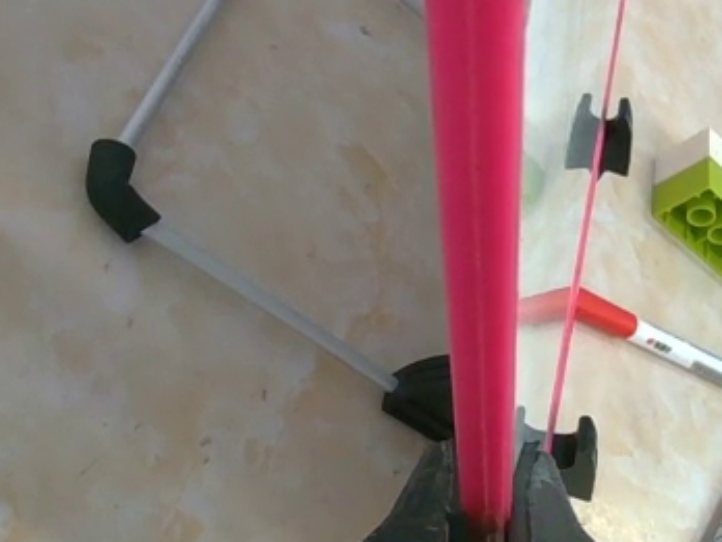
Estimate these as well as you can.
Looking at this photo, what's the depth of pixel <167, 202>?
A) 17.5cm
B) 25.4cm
B) 25.4cm
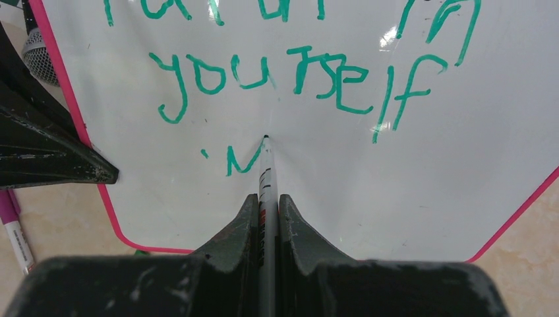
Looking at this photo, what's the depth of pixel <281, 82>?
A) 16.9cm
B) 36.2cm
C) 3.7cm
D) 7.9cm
A) 16.9cm
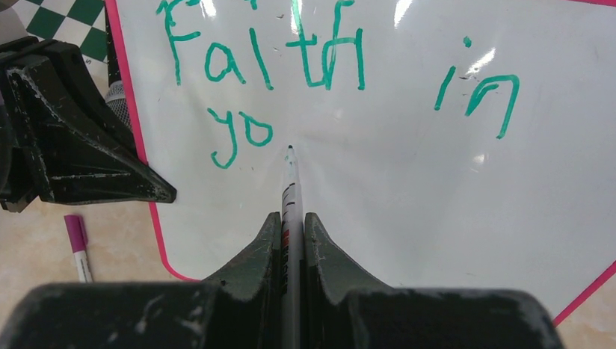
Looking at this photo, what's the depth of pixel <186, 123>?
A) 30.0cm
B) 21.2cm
B) 21.2cm
